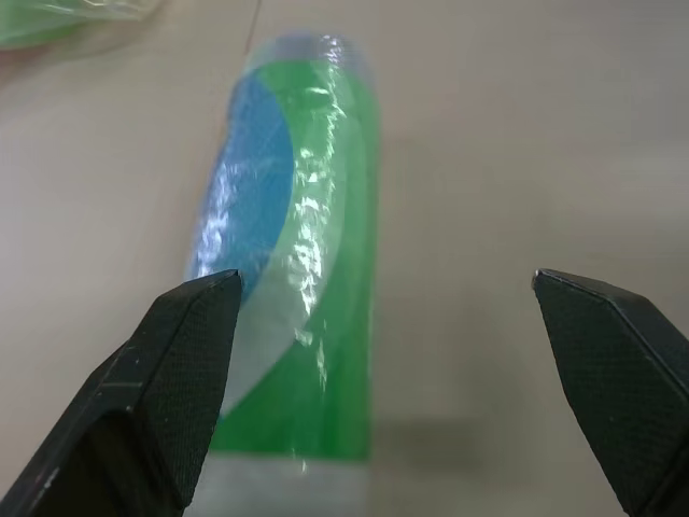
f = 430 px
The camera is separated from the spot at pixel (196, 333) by 7cm.
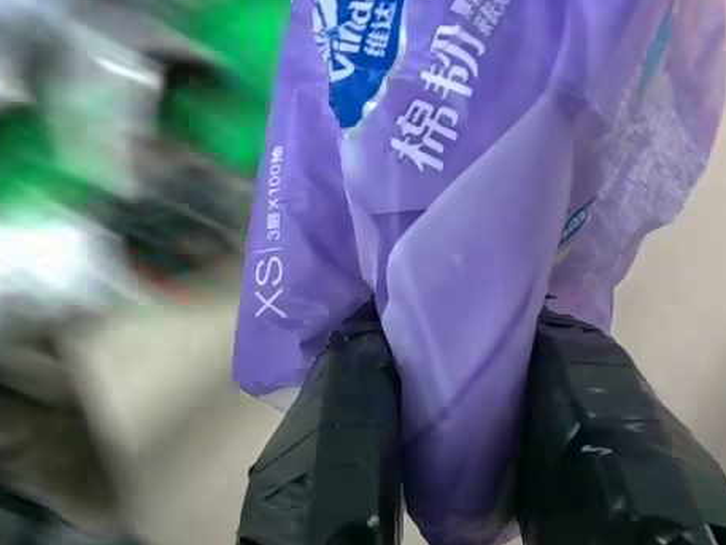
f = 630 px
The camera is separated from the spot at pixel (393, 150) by 7cm.
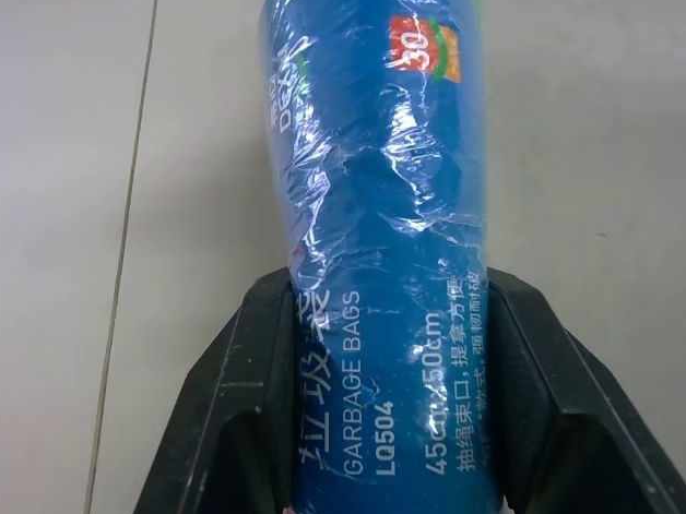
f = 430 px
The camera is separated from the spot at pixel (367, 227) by 7cm.
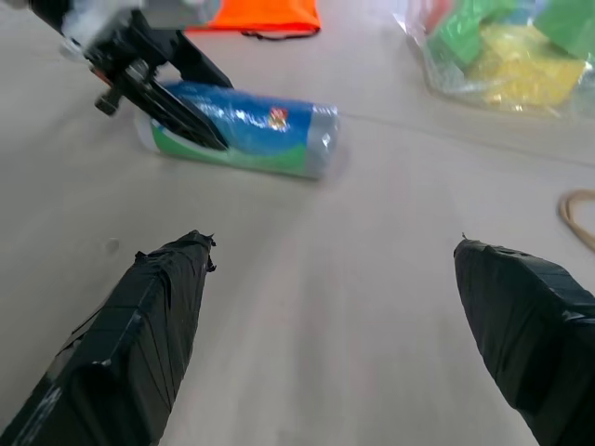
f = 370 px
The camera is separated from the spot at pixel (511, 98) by 34cm.
